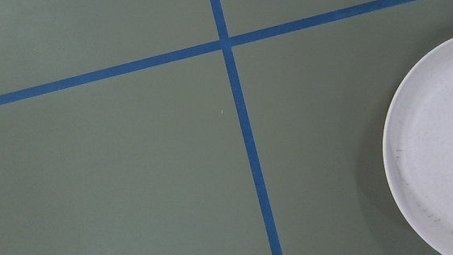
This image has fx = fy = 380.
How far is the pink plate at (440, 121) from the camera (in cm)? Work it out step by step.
Actual span: about 19.7 cm
Endpoints: (440, 44), (440, 252)
Span in the image = 252 - 44 = 208 px
Distance from the camera = focal length * actual span / span in the image = 380 * 19.7 / 208 = 36.0 cm
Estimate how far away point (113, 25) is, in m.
0.397
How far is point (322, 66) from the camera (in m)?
0.388
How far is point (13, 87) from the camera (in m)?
0.397
